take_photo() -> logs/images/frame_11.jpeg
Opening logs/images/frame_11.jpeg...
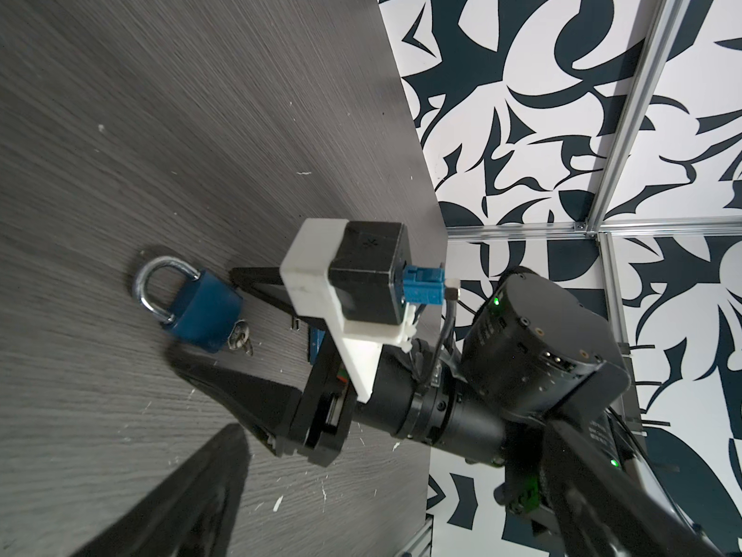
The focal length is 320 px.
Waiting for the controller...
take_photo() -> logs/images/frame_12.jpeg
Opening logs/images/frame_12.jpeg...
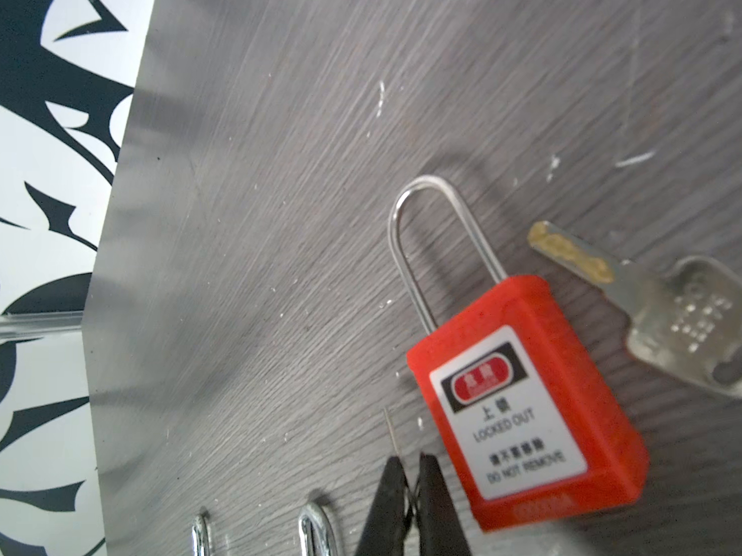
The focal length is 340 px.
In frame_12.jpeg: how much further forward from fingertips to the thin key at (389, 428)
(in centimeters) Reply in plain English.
The along-axis distance from the fingertips to the thin key at (389, 428) works out to 2.8 cm.
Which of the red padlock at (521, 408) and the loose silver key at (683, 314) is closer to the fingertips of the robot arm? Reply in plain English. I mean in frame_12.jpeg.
For the red padlock at (521, 408) versus the loose silver key at (683, 314), the item nearer the tool tip is the red padlock.
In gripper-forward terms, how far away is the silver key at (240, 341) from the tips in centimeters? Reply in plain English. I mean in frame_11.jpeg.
Looking down the gripper's axis, the fingertips are behind the silver key at (240, 341) by 12.0 cm.
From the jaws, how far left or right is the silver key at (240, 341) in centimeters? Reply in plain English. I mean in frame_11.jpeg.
The off-center distance of the silver key at (240, 341) from the gripper centerline is 10.7 cm to the left.
